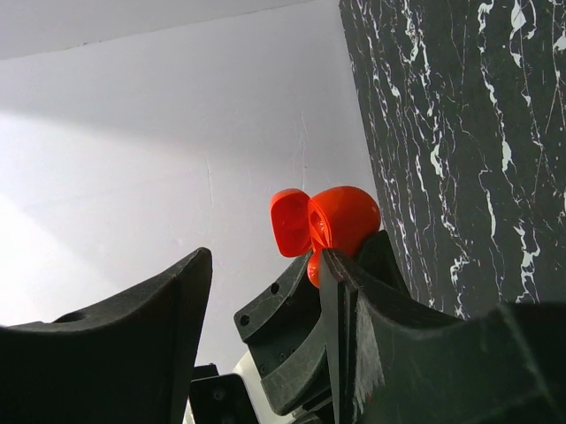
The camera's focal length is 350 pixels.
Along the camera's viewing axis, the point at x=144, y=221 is 27.6 inches out.
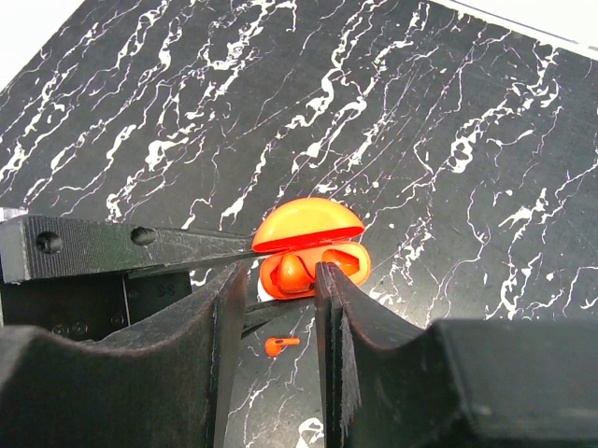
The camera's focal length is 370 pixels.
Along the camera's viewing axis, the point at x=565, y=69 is 16.1 inches out.
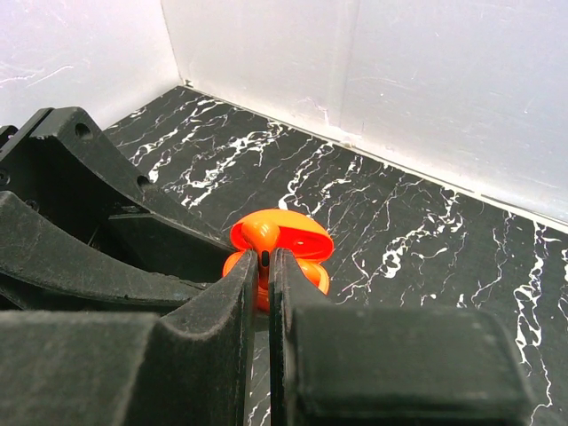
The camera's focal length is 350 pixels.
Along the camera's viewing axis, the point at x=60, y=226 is 5.6 inches out.
